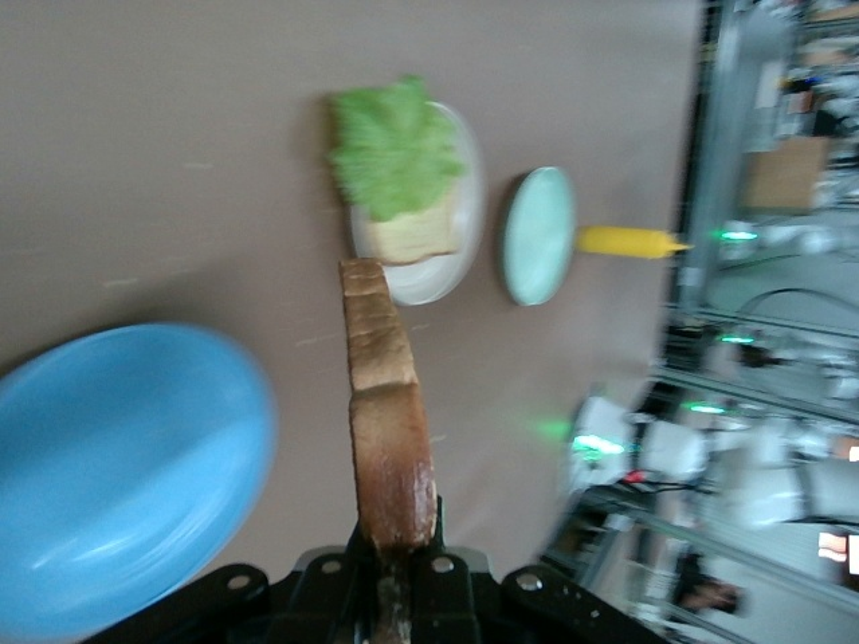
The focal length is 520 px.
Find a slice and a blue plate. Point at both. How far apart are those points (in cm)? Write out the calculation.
Slice: at (381, 401), depth ≈ 14.1 cm
Blue plate: at (121, 468), depth ≈ 34.2 cm
Difference across the image ≈ 20.7 cm
Depth difference = 34.2 - 14.1 = 20.1 cm
Total distance = √(difference across the image² + depth difference²) = √(20.7² + 20.1²) = 28.9 cm
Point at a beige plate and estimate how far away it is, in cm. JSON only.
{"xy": [462, 205], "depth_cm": 60.1}
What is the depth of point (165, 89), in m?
0.325
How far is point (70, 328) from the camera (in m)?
0.306
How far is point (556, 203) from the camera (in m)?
0.824
